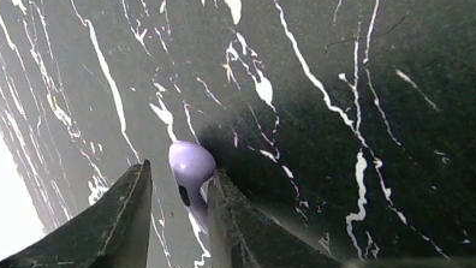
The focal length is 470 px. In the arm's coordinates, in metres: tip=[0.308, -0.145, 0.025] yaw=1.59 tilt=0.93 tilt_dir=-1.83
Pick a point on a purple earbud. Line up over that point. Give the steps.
Purple earbud: at (191, 164)
Where the gripper would land: (178, 173)
Offset right in the image ≈ 0.005 m
Offset up in the image ≈ 0.008 m
Image right, in the arm's axes = (cos(yaw), sin(yaw)) = (cos(1.59), sin(1.59)) = (-0.019, 1.000)
Image up, in the arm's axes = (-sin(yaw), cos(yaw)) = (-1.000, -0.019)
Move = offset right * image right + offset up * image up = 0.005 * (-0.019, 1.000) + 0.008 * (-1.000, -0.019) = (-0.008, 0.005) m
Target = tip + move = (0.308, -0.145) + (-0.008, 0.005) = (0.300, -0.140) m
Length of the move = sqrt((-0.008)^2 + 0.005^2) = 0.009 m
Lined up before the move (within 0.02 m)? 0.009 < 0.02, so yes
